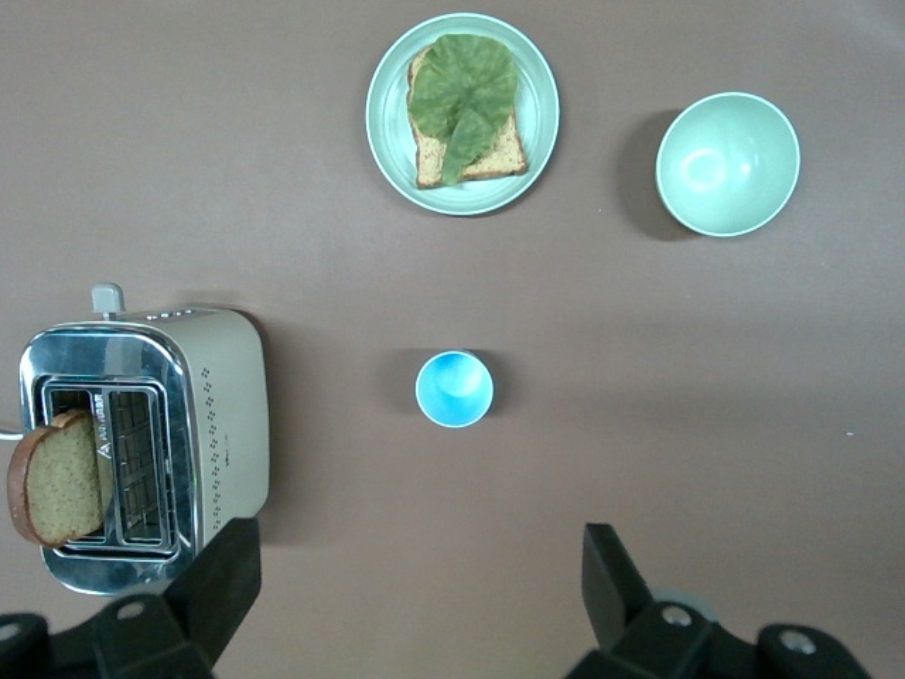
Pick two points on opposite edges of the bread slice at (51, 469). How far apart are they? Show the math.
True size ≈ 10.4 cm
Opposite edges: (47, 426), (60, 547)
Apparent size = √((60 - 47)² + (547 - 426)²) = 122 px
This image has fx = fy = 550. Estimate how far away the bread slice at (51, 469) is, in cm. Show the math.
Depth = focal length · true size / apparent size = 550 · 10.4 / 122 = 46.9 cm
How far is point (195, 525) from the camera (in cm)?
48.4
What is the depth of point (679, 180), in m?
0.57
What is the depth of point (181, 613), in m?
0.11
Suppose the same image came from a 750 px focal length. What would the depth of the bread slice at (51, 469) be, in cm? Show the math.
Depth = focal length · true size / apparent size = 750 · 10.4 / 122 = 63.9 cm
